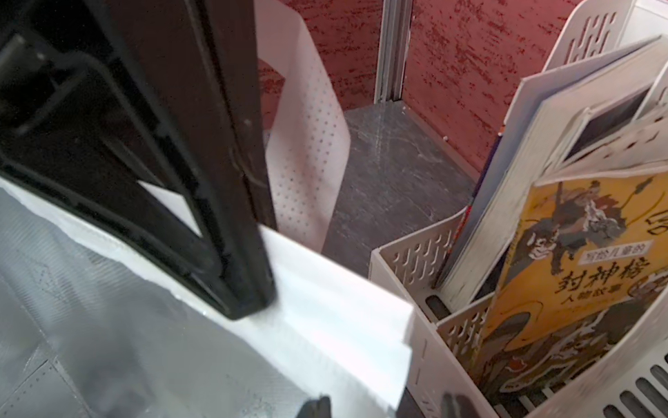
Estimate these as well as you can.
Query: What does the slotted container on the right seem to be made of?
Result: Plastic
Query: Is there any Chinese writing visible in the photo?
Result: Yes, there is Chinese writing on a book cover.
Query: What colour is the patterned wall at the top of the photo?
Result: Red or pinkish red
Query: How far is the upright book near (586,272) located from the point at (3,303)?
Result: 34.1 cm
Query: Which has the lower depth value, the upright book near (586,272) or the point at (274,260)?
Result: The point at (274,260)
